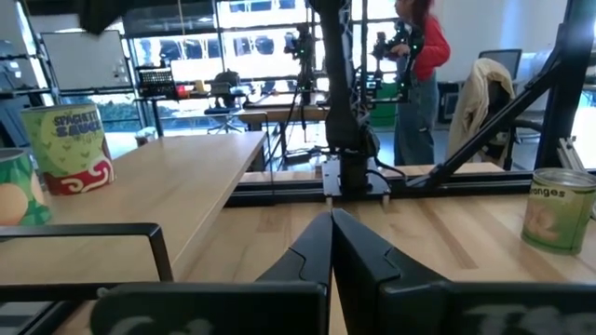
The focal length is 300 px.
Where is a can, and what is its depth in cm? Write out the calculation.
Pixel: (562, 196)
Edge pixels: (550, 252), (568, 169)
Size in pixels = √((568 - 550)² + (252 - 169)²) = 85 px
Actual size ≈ 11.3 cm
Distance = focal length × actual size / size in pixels = 300 × 11.3 / 85 = 39.9 cm
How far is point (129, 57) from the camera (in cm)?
358.5
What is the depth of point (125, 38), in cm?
355.8
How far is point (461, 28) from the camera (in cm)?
336.3
